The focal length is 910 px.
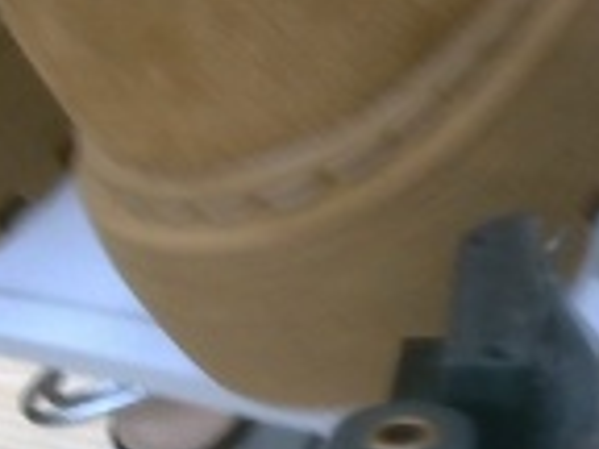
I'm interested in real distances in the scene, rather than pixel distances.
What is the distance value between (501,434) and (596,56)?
81mm

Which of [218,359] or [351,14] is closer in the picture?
[351,14]

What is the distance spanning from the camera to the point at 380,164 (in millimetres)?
125

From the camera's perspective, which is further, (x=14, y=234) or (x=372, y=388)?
(x=14, y=234)

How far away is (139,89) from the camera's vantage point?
13.0 cm

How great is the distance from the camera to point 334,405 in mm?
147

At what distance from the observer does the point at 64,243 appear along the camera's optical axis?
0.22 metres

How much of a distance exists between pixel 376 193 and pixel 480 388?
5.5cm

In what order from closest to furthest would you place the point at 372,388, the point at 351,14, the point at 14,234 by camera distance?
1. the point at 351,14
2. the point at 372,388
3. the point at 14,234

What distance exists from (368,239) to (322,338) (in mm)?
21

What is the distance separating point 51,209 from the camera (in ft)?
0.74

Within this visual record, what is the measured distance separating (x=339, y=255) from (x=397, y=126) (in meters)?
0.02

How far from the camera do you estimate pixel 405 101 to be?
124 mm

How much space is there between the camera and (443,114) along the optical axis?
0.405 ft

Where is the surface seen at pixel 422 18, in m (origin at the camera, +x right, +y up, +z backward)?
(0.017, 0.028, -0.121)

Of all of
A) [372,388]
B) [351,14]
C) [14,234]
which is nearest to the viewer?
[351,14]

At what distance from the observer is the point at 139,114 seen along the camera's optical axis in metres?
0.13

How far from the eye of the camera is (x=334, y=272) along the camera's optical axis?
0.13 m

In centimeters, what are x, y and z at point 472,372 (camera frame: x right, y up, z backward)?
(1.4, -1.2, -7.4)

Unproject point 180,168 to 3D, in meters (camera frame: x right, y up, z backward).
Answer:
(-0.016, 0.008, -0.134)

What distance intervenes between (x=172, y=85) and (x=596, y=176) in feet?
0.21
